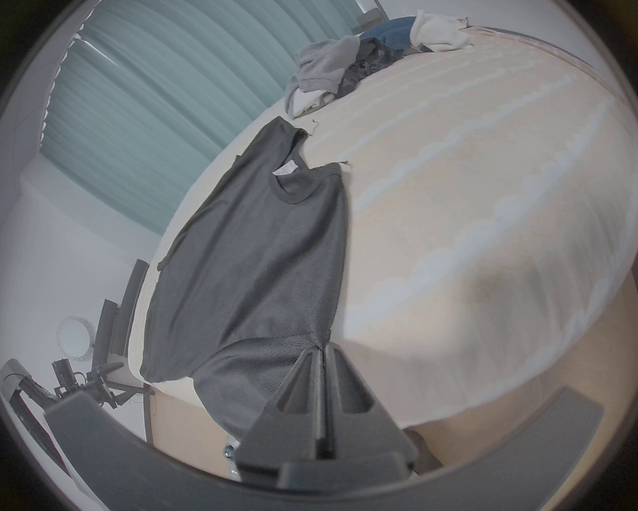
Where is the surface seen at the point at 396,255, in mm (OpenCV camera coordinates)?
(46, 0, 98)

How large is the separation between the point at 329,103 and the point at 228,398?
1.615 ft

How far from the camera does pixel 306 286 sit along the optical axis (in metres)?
0.124

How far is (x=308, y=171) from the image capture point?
0.564 ft

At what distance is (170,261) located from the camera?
0.347 m

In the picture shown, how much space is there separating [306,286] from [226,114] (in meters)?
1.713

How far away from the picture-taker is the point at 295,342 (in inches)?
4.32

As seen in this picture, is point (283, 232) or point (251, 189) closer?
point (283, 232)

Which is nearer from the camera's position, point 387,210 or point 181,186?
point 387,210

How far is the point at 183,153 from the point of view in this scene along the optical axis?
123.4cm

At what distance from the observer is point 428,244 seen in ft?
0.292

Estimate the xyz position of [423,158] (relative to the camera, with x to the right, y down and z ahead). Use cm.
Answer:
(8.3, -7.7, 11.3)

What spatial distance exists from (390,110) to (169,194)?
2.310 meters

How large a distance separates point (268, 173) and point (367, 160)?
0.163 m

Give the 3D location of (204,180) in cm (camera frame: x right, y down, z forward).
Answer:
(-61.1, -40.3, 78.5)

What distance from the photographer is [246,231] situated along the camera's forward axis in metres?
0.208

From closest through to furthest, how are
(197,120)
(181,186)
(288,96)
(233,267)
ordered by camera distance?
(233,267) → (288,96) → (197,120) → (181,186)

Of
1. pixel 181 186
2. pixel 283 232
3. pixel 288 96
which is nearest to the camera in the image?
pixel 283 232

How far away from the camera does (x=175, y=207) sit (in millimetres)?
1701

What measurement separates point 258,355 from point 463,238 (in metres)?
0.159

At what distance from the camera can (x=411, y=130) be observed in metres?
0.133

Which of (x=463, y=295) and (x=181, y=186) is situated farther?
(x=181, y=186)

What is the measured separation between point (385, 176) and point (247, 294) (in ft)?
0.515
